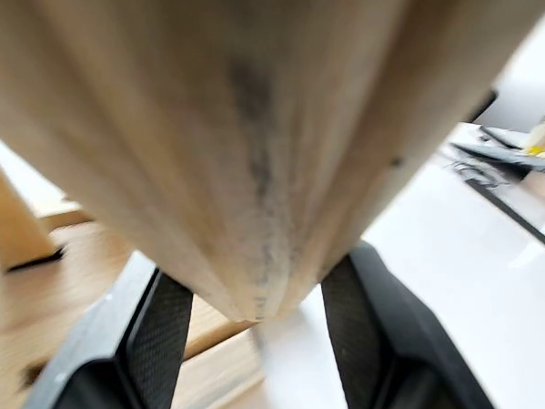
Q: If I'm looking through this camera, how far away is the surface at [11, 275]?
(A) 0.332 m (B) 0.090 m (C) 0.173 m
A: C
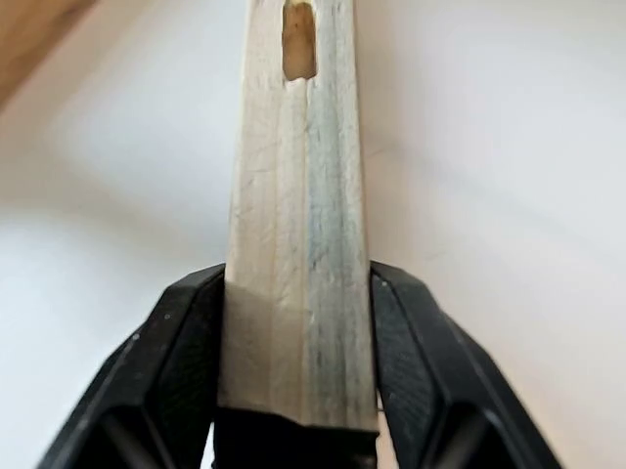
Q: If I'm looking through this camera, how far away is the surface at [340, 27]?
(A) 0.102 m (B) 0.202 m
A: A
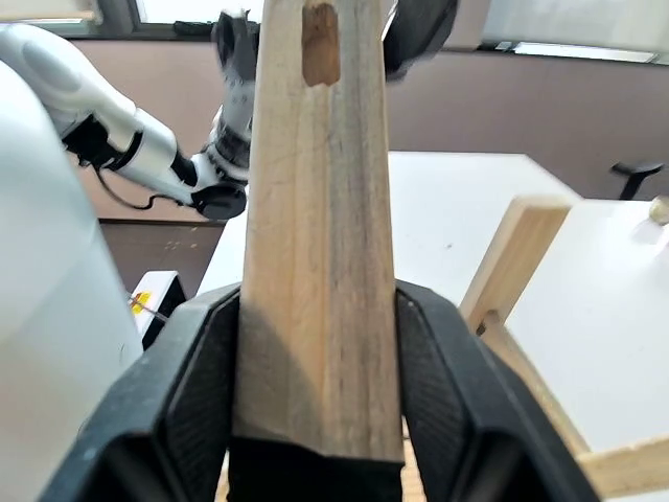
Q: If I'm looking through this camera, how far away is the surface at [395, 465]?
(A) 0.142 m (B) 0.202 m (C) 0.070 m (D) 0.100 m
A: C
